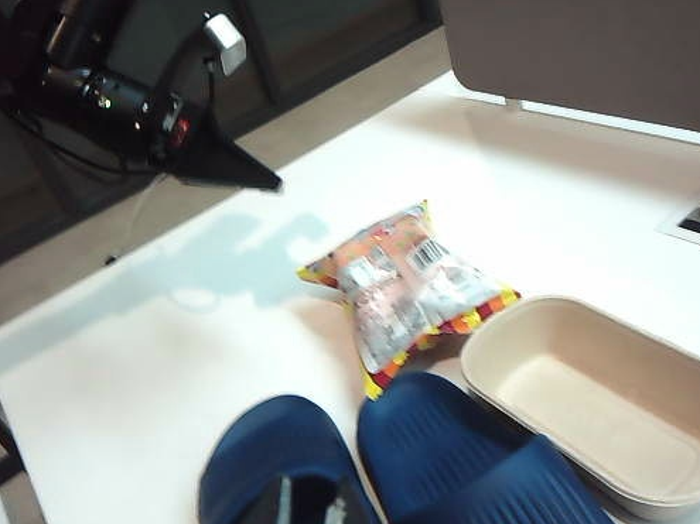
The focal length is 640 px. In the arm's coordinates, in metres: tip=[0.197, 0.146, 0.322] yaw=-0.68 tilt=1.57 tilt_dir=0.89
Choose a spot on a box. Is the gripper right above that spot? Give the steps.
Box: pixel (615, 401)
Going straight down, the gripper lands: below the picture
Offset right in the picture ≈ 0.107 m
Offset up in the picture ≈ 0.269 m
Picture right, in the arm's axes = (cos(yaw), sin(yaw)) = (cos(-0.68), sin(-0.68)) = (0.778, -0.629)
Picture up, in the arm's axes = (-sin(yaw), cos(yaw)) = (0.629, 0.778)
Move = offset right × picture right + offset up × picture up = 0.107 × (0.778, -0.629) + 0.269 × (0.629, 0.778) = (0.252, 0.142) m
Target = tip + move = (0.197, 0.146) + (0.252, 0.142) = (0.449, 0.288) m
Length of the move = √(0.252² + 0.142²) = 0.289 m
Lined up (within 0.02 m)? 0.289 ≥ 0.02, so no
